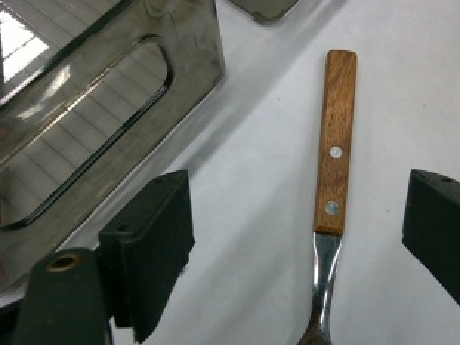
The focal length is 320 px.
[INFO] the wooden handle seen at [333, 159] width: 0.5 inches
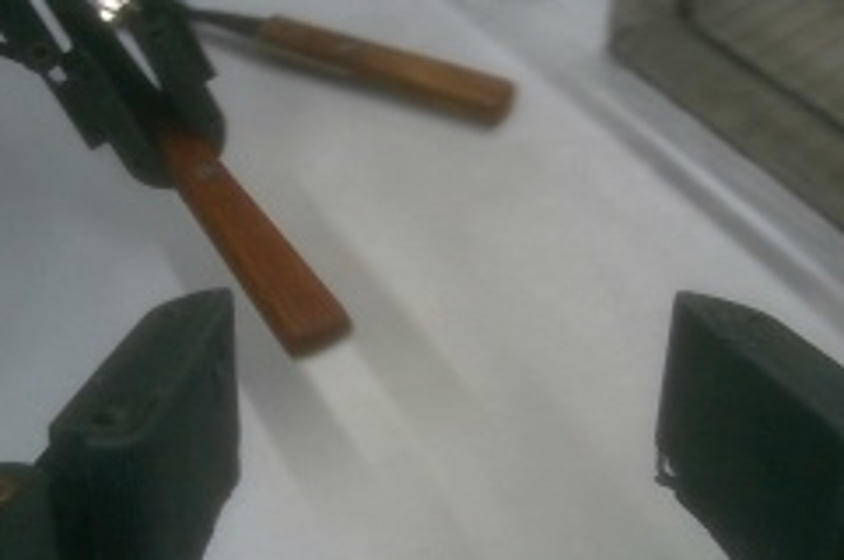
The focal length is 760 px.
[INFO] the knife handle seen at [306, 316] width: 0.6 inches
